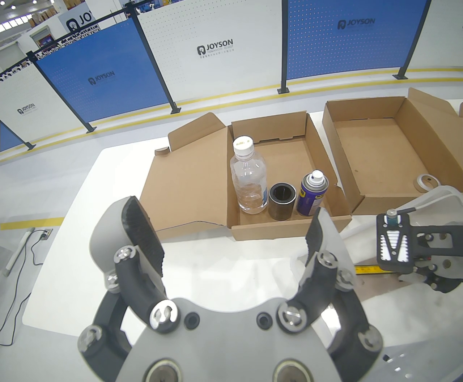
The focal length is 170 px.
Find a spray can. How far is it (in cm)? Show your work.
Pixel: (311, 194)
Edges: (299, 187), (322, 198)
Size in the image = √((322 − 299)² + (198 − 187)²) = 25 px
Actual size ≈ 4.3 cm
Depth = focal length × actual size ÷ size in the image = 170 × 4.3 ÷ 25 = 29.2 cm
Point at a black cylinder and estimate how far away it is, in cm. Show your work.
Pixel: (281, 200)
Edges: (268, 200), (294, 202)
Size in the image = √((294 − 268)² + (202 − 200)²) = 26 px
Actual size ≈ 4.7 cm
Depth = focal length × actual size ÷ size in the image = 170 × 4.7 ÷ 26 = 30.7 cm
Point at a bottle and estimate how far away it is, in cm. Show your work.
Pixel: (249, 181)
Edges: (231, 177), (266, 172)
Size in the image = √((266 − 231)² + (177 − 172)²) = 35 px
Actual size ≈ 6.4 cm
Depth = focal length × actual size ÷ size in the image = 170 × 6.4 ÷ 35 = 31.1 cm
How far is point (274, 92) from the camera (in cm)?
217.4
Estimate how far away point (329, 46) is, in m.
1.790
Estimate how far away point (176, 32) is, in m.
1.727
